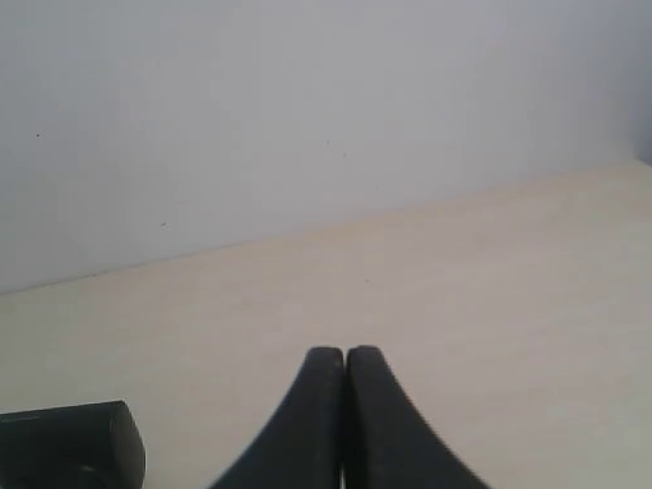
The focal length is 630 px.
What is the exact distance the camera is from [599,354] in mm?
450

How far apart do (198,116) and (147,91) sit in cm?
5.5

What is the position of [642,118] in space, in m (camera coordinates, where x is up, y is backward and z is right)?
(0.142, -0.697, 0.355)

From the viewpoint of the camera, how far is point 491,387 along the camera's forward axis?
43.8 centimetres

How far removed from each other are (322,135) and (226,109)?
0.10 m

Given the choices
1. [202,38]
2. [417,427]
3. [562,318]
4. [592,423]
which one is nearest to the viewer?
[417,427]

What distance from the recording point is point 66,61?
0.61m

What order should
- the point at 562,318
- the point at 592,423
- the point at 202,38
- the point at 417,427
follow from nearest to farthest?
1. the point at 417,427
2. the point at 592,423
3. the point at 562,318
4. the point at 202,38

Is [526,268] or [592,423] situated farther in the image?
[526,268]

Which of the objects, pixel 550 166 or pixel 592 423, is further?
pixel 550 166

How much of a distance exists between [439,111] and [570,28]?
15.4cm

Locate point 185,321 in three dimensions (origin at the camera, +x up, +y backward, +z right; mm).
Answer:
(-70, -583, -128)

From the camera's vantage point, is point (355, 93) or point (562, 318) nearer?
point (562, 318)

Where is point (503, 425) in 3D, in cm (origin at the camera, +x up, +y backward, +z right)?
(-11.5, -40.6, 11.3)

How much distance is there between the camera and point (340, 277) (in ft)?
1.99

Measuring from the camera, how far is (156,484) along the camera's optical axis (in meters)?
0.41

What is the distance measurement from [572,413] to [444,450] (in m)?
0.36

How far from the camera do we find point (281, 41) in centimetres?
60.9

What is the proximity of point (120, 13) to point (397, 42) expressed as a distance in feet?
0.87

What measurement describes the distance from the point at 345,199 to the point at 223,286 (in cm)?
17.0

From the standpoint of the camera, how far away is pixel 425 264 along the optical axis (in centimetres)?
60.2

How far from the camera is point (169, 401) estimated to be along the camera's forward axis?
1.564 feet

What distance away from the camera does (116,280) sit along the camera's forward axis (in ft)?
2.25
